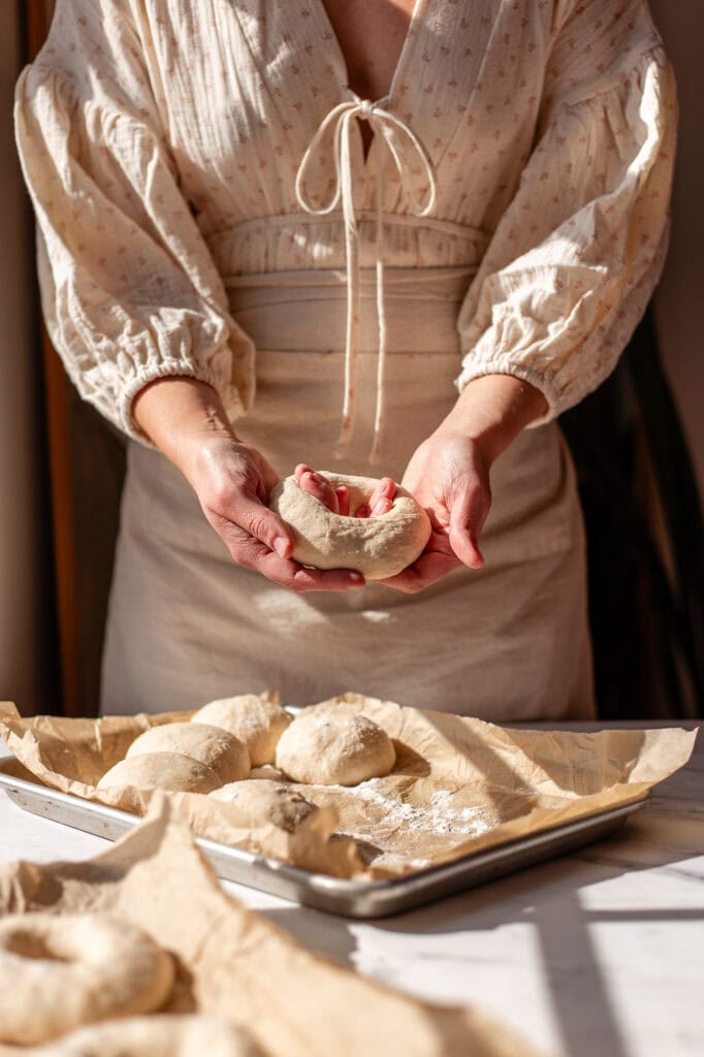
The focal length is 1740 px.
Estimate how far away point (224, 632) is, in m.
1.496
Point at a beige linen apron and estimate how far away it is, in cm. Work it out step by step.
Position in the image: (369, 627)
Edges: (124, 525), (580, 546)
Size in pixels = √((580 - 124)² + (546 - 525)²) = 456 px
Physical size ≈ 39.3 cm
Distance from the camera = focal length · physical size / size in pixels = 1740 · 39.3 / 456 = 150.0 cm
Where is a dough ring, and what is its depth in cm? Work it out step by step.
Position in the image: (351, 532)
Edges: (268, 504), (423, 544)
Size in pixels = √((423 - 268)² + (544 - 504)²) = 160 px
Physical size ≈ 11.5 cm
Distance from the camera = focal length · physical size / size in pixels = 1740 · 11.5 / 160 = 125.1 cm
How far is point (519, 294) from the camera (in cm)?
140.9
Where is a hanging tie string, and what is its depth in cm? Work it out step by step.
Position in the image: (346, 193)
Edges: (368, 101), (371, 459)
Size in pixels = √((371 - 368)² + (459 - 101)²) = 358 px
Physical size ≈ 29.3 cm
Distance from the camera = focal length · physical size / size in pixels = 1740 · 29.3 / 358 = 142.4 cm
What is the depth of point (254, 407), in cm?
149.6
